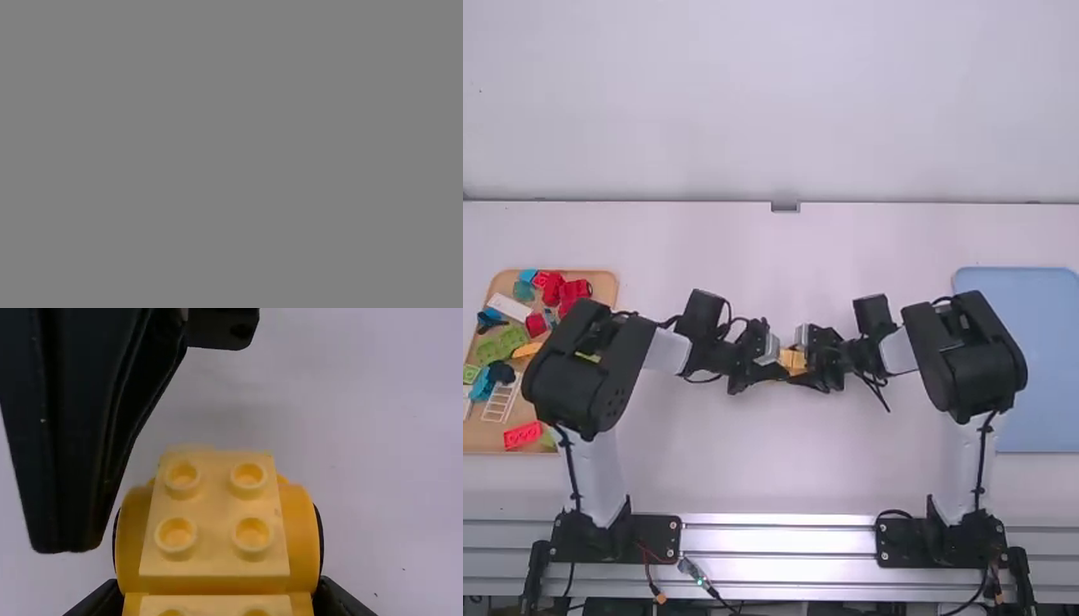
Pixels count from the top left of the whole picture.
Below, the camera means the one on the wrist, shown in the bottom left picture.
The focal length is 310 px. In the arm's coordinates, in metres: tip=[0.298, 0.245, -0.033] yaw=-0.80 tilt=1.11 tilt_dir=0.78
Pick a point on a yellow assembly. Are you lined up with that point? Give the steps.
Yellow assembly: at (213, 558)
Spot straight below the gripper: (217, 595)
Error right in the picture ≈ 0.000 m
Error up in the picture ≈ -0.003 m
Picture right, in the arm's axes = (cos(yaw), sin(yaw)) = (cos(-0.80), sin(-0.80)) = (0.697, -0.717)
Picture up, in the arm's axes = (-sin(yaw), cos(yaw)) = (0.717, 0.697)
Move = error right · picture right + error up · picture up = 0.000 · (0.697, -0.717) + (-0.003) · (0.717, 0.697) = (-0.002, -0.002) m
Target = tip + move = (0.298, 0.245) + (-0.002, -0.002) = (0.296, 0.243) m
Distance to move = √((-0.002)² + (-0.002)²) = 0.003 m
Lined up (within 0.02 m)? 0.003 < 0.02, so yes
